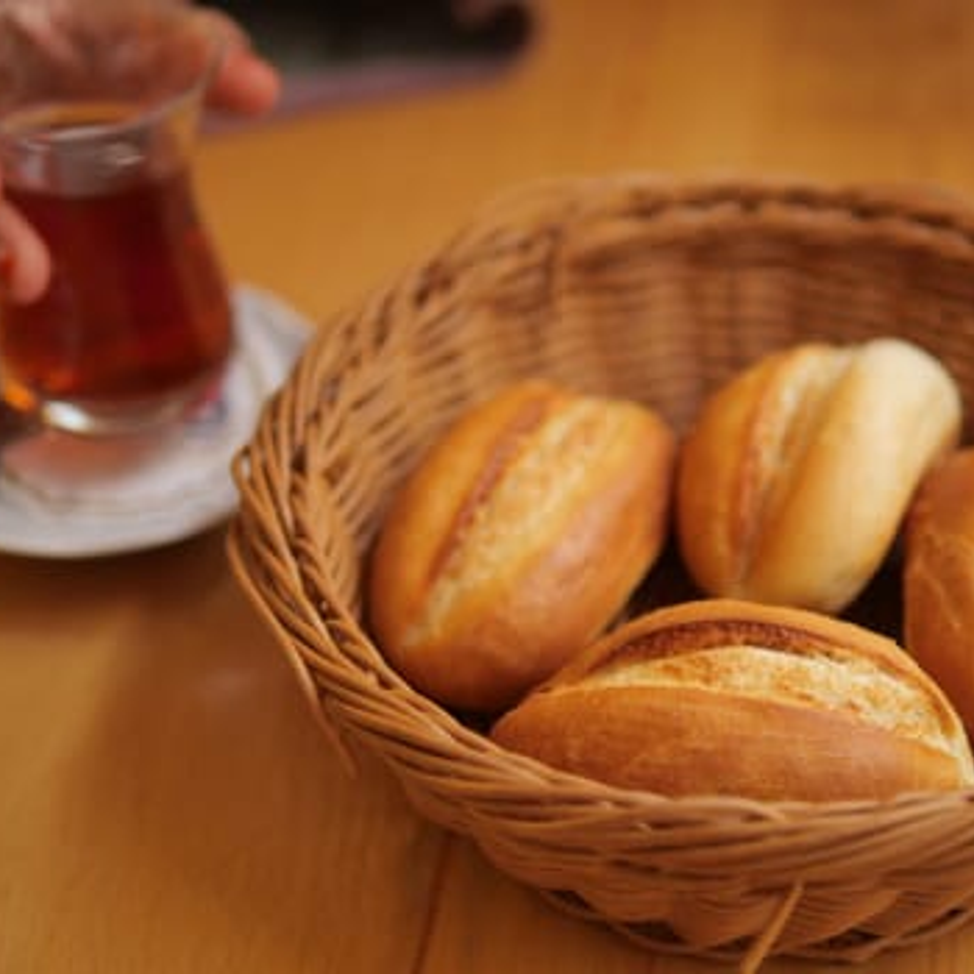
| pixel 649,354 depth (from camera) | 655 mm |
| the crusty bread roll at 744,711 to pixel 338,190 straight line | 367 mm |
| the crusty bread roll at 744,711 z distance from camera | 477 mm |
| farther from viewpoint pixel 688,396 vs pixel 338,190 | Pixel 338,190 |
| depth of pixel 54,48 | 622 mm |
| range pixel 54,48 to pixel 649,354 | 192 mm |
